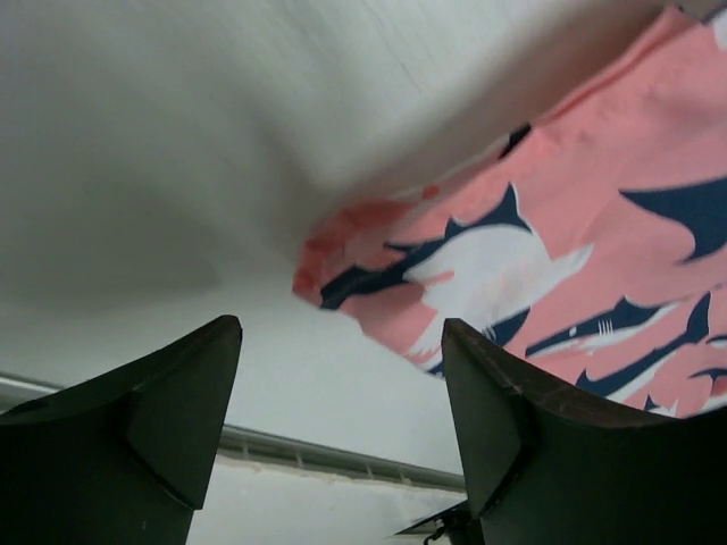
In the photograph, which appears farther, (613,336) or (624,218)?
(613,336)

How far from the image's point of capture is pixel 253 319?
0.181 metres

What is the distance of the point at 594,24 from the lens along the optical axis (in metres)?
0.127

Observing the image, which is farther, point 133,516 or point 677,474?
point 133,516

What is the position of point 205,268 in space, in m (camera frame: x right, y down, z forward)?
(-0.052, -0.003, 0.154)

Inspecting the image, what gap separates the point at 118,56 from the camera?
10.0 centimetres

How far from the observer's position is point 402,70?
12.1 centimetres

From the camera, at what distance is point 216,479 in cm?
27.8

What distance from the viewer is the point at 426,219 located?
14.6cm

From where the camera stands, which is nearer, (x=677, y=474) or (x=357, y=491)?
(x=677, y=474)

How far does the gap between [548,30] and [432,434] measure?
28.9 centimetres

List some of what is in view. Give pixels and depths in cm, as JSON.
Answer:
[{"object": "shorts", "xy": [534, 261], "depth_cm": 17.3}]

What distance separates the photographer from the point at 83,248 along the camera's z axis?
0.134 metres

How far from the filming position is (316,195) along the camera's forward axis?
144mm

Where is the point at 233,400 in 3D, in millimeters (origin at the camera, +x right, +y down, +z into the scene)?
(-61, 62, 223)

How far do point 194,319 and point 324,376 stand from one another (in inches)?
3.27

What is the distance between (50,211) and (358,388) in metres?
0.175

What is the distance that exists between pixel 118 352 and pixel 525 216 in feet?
0.527
